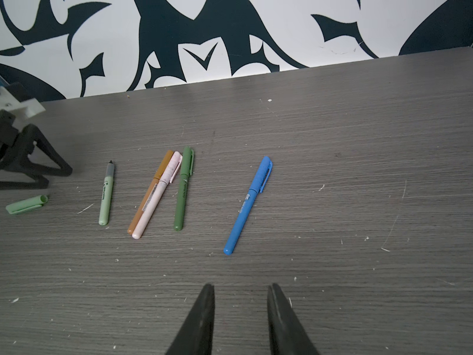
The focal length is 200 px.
To separate the dark green pen located at (x=186, y=166) from the pale green pen located at (x=108, y=182) by inserting the gripper between them, on which side of the dark green pen located at (x=186, y=166) does it enter in the image, left or right?
=> left
As the camera sees it, on which side, right or left, is the dark green pen located at (x=186, y=166) free to be touched without a sideways swipe also catching the pale green pen located at (x=108, y=182)?
=> right
Swiping the orange-brown pen located at (x=169, y=153) toward the gripper: left or right, from the camera's view?
=> right
